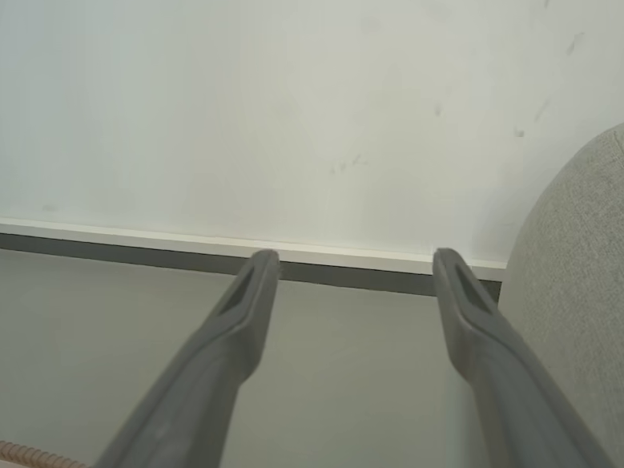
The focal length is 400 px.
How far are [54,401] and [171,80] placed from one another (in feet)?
1.36

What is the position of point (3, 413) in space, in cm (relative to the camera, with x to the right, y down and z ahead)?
(-37.3, 21.9, 50.3)

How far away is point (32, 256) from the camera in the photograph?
753mm

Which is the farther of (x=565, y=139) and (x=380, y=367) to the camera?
(x=380, y=367)

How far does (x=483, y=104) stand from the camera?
0.39m

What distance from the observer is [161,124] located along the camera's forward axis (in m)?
0.53

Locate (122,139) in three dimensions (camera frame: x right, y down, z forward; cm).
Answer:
(-24.9, -12.6, 56.1)

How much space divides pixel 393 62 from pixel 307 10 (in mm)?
99

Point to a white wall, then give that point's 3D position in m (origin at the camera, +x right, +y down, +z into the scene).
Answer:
(257, 53), at (-0.057, -0.194, 0.440)

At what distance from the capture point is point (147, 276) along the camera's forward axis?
2.217 ft

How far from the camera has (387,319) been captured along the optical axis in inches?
21.10

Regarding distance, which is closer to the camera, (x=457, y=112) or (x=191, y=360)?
(x=191, y=360)

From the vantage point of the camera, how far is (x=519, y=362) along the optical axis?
0.227ft

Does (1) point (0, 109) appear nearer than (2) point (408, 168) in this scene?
No

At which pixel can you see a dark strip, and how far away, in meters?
(98, 250), 0.705 meters

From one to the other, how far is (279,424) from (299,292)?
0.20 meters

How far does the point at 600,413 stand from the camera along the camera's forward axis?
154 millimetres

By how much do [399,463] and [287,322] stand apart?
24.1cm

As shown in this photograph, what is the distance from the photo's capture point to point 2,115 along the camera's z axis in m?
0.60
